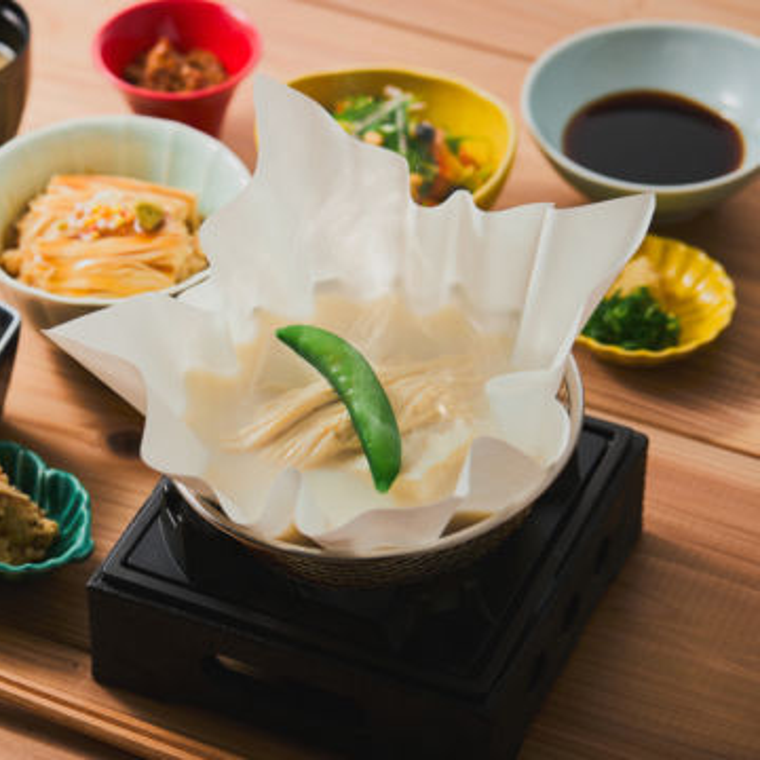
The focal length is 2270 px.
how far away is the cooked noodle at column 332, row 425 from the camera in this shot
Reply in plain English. Looking through the camera, the cooked noodle at column 332, row 425 is about 87.1 centimetres away.
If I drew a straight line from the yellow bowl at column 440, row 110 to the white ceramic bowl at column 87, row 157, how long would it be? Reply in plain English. The yellow bowl at column 440, row 110 and the white ceramic bowl at column 87, row 157 sit about 18.7 centimetres from each other.
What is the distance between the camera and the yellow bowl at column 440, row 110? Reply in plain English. The yellow bowl at column 440, row 110 lies at roughly 116.8 centimetres from the camera.
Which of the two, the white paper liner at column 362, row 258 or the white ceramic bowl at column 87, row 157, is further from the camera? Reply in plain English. Of the white paper liner at column 362, row 258 and the white ceramic bowl at column 87, row 157, the one with the larger depth is the white ceramic bowl.
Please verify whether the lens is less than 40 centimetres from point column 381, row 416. no
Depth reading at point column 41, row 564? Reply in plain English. The scene depth at point column 41, row 564 is 94.0 centimetres.
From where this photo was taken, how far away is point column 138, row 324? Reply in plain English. The depth of point column 138, row 324 is 87.6 centimetres.
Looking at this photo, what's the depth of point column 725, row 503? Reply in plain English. The distance from the camera to point column 725, row 503 comes out to 99.5 centimetres.
